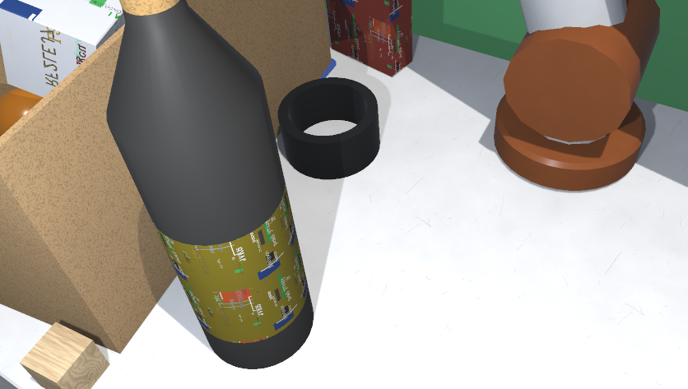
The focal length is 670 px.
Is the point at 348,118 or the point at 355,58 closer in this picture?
the point at 348,118

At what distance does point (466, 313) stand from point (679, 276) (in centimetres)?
17.5

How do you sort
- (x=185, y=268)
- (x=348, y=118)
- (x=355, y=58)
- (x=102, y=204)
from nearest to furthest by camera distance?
(x=185, y=268) → (x=102, y=204) → (x=348, y=118) → (x=355, y=58)

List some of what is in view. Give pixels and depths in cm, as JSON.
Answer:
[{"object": "cube", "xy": [65, 360], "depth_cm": 48.9}]

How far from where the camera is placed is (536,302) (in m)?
0.532

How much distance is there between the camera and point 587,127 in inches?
21.79

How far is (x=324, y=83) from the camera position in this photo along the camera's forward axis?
0.665 meters

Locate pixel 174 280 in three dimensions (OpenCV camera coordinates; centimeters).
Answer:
(-14.7, 7.4, 57.7)

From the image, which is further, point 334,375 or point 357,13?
point 357,13

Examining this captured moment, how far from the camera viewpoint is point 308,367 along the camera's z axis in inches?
20.10

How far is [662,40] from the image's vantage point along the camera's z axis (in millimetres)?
861

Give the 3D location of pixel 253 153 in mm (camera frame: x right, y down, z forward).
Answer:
(-50, -23, 369)

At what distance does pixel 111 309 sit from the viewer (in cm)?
50.7

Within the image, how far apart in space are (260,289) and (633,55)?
33.8 cm

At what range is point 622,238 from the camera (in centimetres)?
56.6

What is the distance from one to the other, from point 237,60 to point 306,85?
0.311 metres

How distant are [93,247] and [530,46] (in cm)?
36.2

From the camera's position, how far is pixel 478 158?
0.644 metres
